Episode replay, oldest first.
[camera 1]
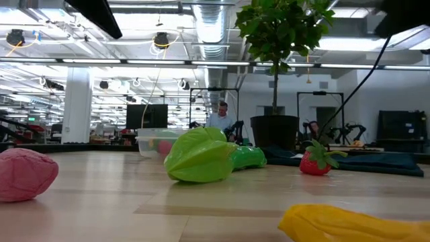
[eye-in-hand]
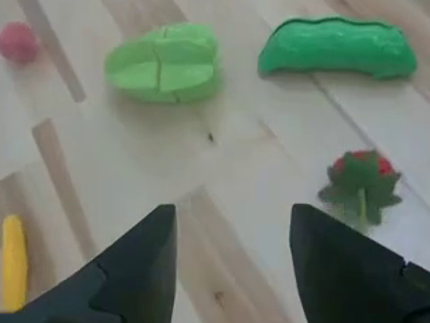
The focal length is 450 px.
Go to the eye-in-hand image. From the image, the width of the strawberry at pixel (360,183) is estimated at 34 mm.
